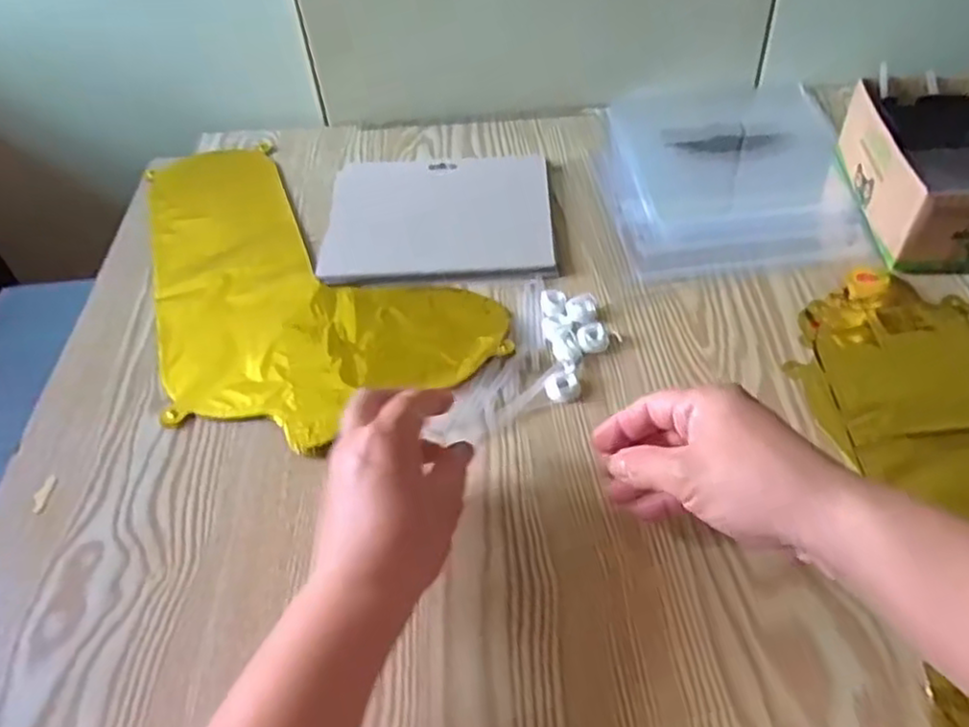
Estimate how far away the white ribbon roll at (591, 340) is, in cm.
50.7
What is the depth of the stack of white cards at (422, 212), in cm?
61.8
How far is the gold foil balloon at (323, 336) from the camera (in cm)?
59.3
